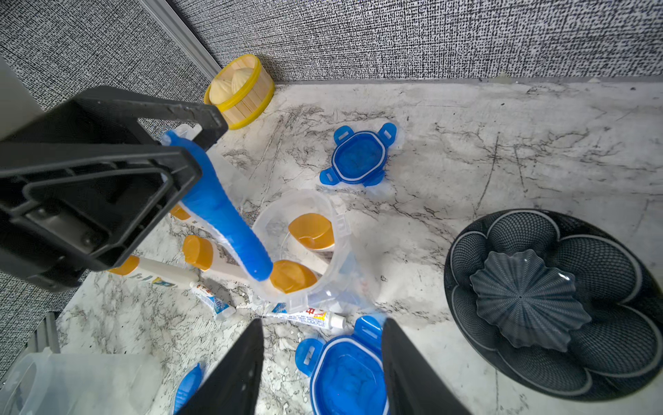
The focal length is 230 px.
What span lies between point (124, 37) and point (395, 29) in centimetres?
65.1

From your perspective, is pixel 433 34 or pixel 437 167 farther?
pixel 433 34

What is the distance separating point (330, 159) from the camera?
385mm

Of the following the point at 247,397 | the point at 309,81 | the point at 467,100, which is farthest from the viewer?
the point at 309,81

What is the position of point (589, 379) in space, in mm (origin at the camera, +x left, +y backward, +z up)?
(-163, -142, -102)

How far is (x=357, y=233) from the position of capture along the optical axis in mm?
307

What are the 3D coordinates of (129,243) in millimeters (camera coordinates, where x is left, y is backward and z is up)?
(102, -121, -21)

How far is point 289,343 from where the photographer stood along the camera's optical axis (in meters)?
0.281

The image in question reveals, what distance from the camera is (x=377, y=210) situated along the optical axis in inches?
12.12

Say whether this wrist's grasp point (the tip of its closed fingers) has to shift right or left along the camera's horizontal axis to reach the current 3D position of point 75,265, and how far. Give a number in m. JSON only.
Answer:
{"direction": "left", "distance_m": 0.119}

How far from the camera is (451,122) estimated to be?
0.315 meters

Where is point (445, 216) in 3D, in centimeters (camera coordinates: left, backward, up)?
(-14.1, -26.7, -1.6)

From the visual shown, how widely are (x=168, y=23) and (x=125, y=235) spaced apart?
2.424 ft

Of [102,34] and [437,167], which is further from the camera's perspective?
[102,34]

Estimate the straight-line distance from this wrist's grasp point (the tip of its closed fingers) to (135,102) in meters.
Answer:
0.148

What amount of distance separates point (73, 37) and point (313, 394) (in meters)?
0.796

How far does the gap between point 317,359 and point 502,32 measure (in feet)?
1.388

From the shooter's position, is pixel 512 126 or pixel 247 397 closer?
pixel 247 397

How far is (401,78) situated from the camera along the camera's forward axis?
401mm

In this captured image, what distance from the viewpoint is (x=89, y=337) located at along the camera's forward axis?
1.525 ft

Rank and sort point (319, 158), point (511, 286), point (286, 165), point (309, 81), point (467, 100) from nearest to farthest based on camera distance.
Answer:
point (511, 286)
point (467, 100)
point (319, 158)
point (286, 165)
point (309, 81)

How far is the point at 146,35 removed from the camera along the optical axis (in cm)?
59.9

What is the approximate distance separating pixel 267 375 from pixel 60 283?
239 mm

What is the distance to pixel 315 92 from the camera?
0.485m

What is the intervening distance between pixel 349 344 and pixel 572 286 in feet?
0.644

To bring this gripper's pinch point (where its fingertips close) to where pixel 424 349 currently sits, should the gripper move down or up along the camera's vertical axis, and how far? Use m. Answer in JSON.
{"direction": "down", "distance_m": 0.082}

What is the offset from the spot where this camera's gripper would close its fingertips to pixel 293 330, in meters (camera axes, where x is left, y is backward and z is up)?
(0.038, -0.191, -0.098)
